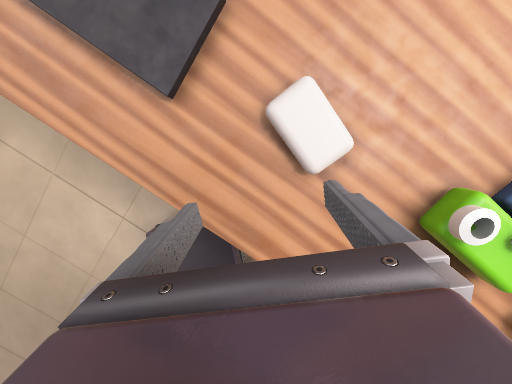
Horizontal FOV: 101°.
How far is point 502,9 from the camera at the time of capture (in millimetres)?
309

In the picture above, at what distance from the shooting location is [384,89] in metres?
0.34

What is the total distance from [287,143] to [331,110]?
3.19 inches

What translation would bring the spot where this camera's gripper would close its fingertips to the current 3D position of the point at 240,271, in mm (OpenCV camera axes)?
(-9, 16, -114)

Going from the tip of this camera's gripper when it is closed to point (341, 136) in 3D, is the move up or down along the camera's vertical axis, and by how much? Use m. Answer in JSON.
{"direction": "up", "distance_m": 0.097}

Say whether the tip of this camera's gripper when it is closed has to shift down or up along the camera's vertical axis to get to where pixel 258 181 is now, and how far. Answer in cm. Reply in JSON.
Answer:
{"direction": "up", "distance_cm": 3.0}

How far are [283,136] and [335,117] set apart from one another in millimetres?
83

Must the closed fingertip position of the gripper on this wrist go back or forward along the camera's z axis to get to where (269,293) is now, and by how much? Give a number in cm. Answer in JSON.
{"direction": "back", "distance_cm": 12.6}

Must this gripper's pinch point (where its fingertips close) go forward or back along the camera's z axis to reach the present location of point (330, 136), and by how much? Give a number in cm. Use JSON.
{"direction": "forward", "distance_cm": 13.9}

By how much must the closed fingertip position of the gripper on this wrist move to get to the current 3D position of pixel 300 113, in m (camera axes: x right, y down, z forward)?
(0.064, -0.131, 0.134)

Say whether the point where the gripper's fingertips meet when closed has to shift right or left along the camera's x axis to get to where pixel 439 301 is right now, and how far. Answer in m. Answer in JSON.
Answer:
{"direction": "right", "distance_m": 0.038}

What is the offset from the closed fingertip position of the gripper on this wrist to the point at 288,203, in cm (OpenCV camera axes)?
(5.6, 1.0, 19.9)

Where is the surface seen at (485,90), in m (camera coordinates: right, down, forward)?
(0.363, -0.161, 0.332)

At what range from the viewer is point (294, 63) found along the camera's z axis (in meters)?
0.34

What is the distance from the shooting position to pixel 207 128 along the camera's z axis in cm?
36.3

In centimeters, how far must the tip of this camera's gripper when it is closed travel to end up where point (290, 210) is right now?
21.2

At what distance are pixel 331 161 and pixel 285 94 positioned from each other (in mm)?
126

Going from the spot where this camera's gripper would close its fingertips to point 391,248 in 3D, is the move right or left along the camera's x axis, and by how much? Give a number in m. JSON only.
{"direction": "right", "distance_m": 0.040}

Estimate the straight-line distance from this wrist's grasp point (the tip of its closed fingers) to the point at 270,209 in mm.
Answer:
206

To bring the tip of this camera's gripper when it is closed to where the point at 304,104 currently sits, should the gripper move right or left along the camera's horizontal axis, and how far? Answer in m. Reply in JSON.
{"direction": "right", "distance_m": 0.069}
